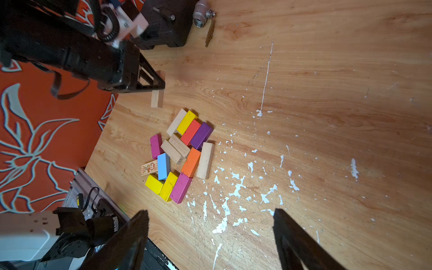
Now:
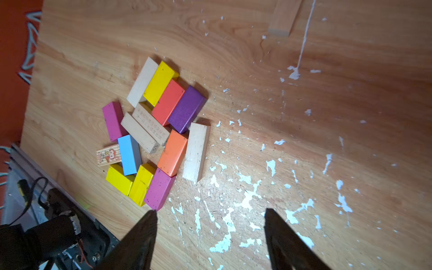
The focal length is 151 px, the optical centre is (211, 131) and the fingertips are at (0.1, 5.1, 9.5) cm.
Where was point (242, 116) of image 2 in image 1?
[233, 138]
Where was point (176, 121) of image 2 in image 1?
[194, 142]
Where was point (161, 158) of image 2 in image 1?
[184, 165]
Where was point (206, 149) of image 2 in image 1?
[212, 159]
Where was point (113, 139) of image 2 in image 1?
[154, 156]
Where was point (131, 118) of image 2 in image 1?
[167, 142]
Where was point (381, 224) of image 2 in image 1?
[316, 196]
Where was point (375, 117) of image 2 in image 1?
[302, 133]
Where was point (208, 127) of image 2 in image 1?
[213, 144]
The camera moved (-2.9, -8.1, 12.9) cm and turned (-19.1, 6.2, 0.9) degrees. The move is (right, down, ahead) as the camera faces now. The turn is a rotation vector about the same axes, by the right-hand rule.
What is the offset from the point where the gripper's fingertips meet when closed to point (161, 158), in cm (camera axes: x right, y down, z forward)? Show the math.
Same point in image 1: (184, 165)
Lens distortion: small
Without the rotation = (184, 165) rotated by (19.1, -6.2, -0.9) degrees = (167, 115)
Shift in y = 115 − 158 = -43 px
Pixels from centre = 115 − 131 = -16 px
Depth = (focal length × move down − pixels from centre × move ahead) / shift = (151 × (-8.1) − (-16) × 12.9) / (-43) = (-1223.1 − (-206.4)) / (-43) = -1016.7 / (-43) = 23.6 cm
Right of the camera ≈ -7.7 cm
Down from the camera ≈ 3.8 cm
Offset = (right, down, depth) − fingertips = (-7.7, 3.8, 23.6) − (0.1, 5.1, 9.5) = (-7.8, -1.3, 14.1) cm
Is that point where the fingertips would close? no
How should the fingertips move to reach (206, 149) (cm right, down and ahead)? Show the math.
Same point in image 1: (212, 159)
Lens distortion: small
Without the rotation = (212, 159) rotated by (19.1, -6.2, -0.9) degrees = (196, 108)
Shift in y = 108 − 149 = -41 px
Pixels from centre = 108 − 131 = -23 px
Depth = (focal length × move down − pixels from centre × move ahead) / shift = (151 × (-8.1) − (-23) × 12.9) / (-41) = (-1223.1 − (-296.7)) / (-41) = -926.4 / (-41) = 22.6 cm
Right of the camera ≈ -0.7 cm
Down from the camera ≈ 2.4 cm
Offset = (right, down, depth) − fingertips = (-0.7, 2.4, 22.6) − (0.1, 5.1, 9.5) = (-0.8, -2.7, 13.1) cm
Is that point where the fingertips would close? no
